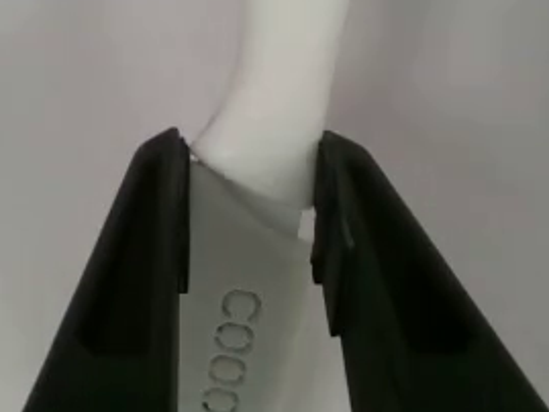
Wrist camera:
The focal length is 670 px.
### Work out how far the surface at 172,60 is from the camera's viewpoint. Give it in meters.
0.184 m

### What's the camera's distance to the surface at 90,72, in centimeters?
18.5 cm

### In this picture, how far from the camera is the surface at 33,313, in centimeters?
19.2 cm

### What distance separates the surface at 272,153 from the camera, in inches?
4.6 in

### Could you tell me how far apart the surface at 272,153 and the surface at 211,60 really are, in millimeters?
75 mm

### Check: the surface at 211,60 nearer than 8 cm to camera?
nope

